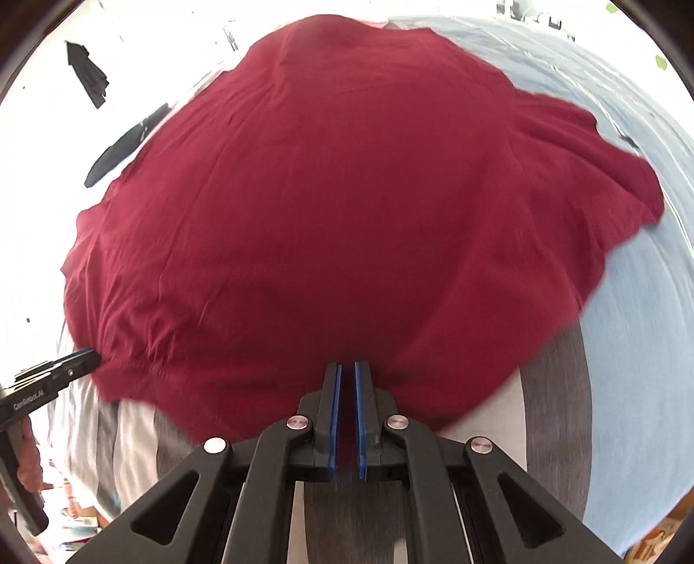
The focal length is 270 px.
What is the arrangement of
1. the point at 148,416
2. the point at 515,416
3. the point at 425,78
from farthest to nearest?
1. the point at 425,78
2. the point at 148,416
3. the point at 515,416

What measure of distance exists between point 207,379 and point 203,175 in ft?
0.515

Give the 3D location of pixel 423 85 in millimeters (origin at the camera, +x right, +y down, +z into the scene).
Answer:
(68, -182, 174)

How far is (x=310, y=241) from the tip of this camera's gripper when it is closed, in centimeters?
6.5

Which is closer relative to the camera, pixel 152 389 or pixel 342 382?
pixel 342 382

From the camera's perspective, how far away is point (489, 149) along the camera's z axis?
0.445 feet

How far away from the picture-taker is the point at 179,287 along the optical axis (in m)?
0.141

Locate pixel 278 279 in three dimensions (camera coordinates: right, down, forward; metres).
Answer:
(-0.033, -0.006, 0.128)

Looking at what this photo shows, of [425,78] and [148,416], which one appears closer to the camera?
[148,416]

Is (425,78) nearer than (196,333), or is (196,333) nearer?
(196,333)

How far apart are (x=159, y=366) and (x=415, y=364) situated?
14.5 centimetres

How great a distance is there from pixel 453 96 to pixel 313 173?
0.461 feet

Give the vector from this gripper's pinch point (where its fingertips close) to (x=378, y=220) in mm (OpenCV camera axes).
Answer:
(15, -73, 2)

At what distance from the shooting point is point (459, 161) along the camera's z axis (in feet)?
0.444

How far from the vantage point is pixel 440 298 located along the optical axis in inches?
4.44

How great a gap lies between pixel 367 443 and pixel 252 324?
0.266ft

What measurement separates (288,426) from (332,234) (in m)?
0.094

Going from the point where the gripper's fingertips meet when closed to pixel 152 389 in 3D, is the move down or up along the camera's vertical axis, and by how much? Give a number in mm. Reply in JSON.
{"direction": "down", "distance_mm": 25}

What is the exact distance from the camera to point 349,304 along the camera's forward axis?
0.119 meters

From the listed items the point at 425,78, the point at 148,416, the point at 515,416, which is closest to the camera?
the point at 515,416

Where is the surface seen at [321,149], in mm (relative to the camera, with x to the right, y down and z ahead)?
(-17, -94, 157)

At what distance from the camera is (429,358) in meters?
0.103

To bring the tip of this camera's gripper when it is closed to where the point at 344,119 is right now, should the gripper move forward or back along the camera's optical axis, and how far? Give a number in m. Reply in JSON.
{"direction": "forward", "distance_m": 0.037}

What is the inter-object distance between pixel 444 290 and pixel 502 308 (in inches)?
1.14

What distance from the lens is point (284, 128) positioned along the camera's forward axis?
0.175m

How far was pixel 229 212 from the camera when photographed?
153 millimetres

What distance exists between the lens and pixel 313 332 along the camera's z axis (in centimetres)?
11.7
